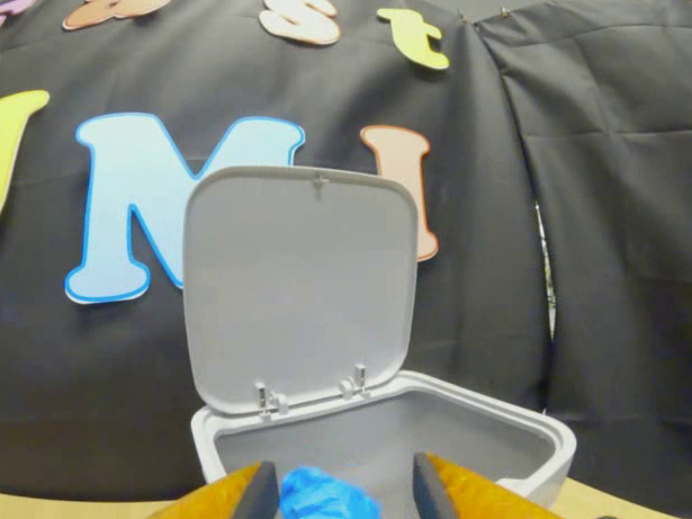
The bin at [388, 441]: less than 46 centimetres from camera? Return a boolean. true
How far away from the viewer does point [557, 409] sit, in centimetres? 76.6 centimetres, roughly.
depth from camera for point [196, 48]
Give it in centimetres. Depth: 57.6 centimetres.
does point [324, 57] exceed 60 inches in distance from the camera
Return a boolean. false
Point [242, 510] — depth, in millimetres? It's roughly 84 millimetres from the lens.
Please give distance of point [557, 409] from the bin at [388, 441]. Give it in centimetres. About 71.6 centimetres apart.
